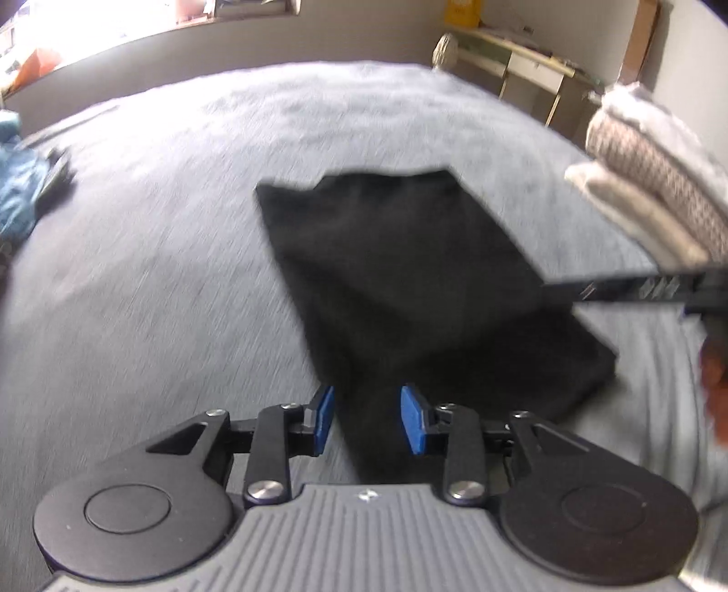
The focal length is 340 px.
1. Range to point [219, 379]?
Roughly 20.3 cm
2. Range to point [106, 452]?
Roughly 15.8 cm
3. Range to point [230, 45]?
Roughly 106.9 cm
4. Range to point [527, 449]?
Roughly 7.2 cm
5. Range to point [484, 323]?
Roughly 25.1 cm
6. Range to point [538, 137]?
Roughly 60.9 cm
